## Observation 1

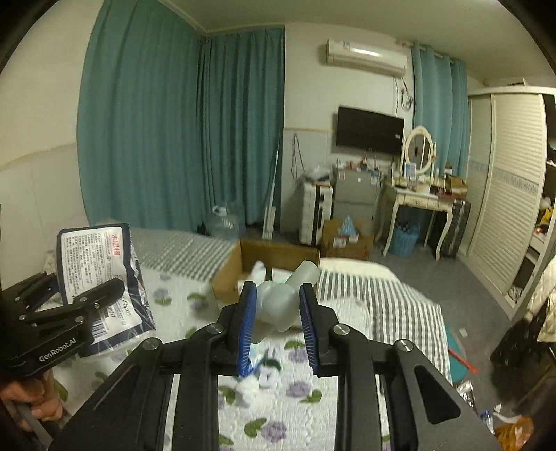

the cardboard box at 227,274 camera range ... 52.0 cm
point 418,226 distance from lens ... 197.8 cm
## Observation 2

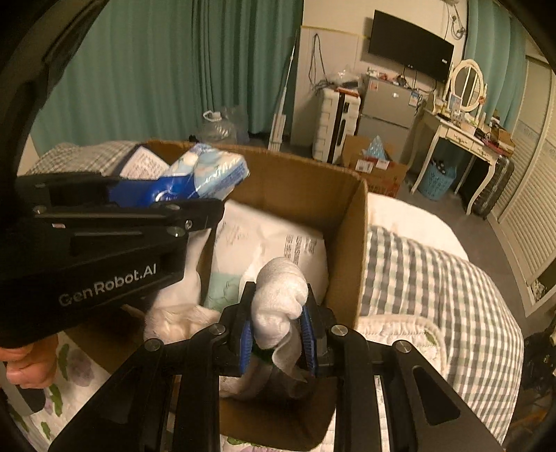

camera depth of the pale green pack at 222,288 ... 14.9 cm
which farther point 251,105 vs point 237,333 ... Point 251,105
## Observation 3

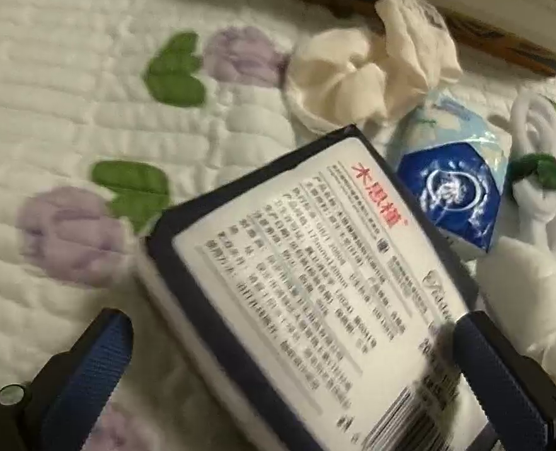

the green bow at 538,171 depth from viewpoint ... 16.2 cm
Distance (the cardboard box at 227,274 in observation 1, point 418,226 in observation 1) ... 221.3 cm
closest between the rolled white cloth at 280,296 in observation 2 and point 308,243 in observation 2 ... The rolled white cloth at 280,296 in observation 2
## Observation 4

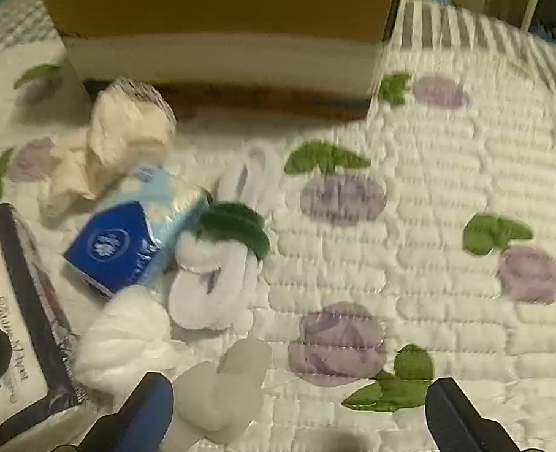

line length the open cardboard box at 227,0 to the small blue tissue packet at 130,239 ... 13.7 cm
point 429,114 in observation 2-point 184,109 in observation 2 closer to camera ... Point 429,114 in observation 2
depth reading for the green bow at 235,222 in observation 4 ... 18.0 cm
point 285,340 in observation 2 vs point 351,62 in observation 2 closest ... Point 285,340 in observation 2
